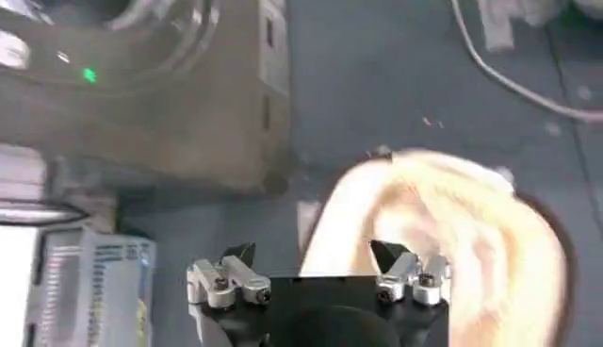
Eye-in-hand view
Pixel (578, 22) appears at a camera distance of 41 cm.
